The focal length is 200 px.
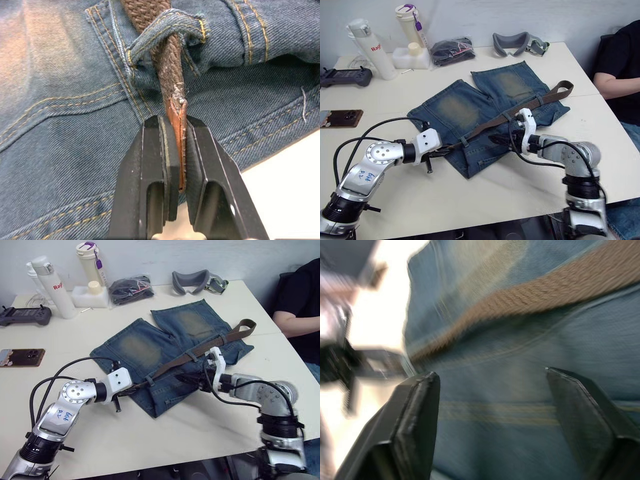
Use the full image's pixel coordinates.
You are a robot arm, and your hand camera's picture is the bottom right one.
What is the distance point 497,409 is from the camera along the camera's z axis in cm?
12.6

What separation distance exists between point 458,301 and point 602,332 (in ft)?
0.468

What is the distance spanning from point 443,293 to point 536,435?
18.3 centimetres

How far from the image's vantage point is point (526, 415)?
110 millimetres

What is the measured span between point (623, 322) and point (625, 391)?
30 millimetres

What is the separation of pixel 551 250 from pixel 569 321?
5.4cm

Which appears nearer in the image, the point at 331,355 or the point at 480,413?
the point at 480,413

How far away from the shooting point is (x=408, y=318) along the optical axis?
0.878 feet

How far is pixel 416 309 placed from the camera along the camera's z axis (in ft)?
0.854

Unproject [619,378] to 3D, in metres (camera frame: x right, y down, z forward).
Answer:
(0.056, 0.008, 0.078)

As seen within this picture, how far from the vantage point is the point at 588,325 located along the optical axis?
92 millimetres

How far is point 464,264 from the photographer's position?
21.3cm

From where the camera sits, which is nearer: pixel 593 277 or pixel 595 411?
pixel 595 411

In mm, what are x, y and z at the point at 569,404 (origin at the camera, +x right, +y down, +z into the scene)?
(37, 18, 79)

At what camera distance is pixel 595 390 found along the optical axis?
0.070m

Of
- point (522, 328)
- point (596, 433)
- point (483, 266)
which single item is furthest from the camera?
point (483, 266)

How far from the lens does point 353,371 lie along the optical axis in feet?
0.647
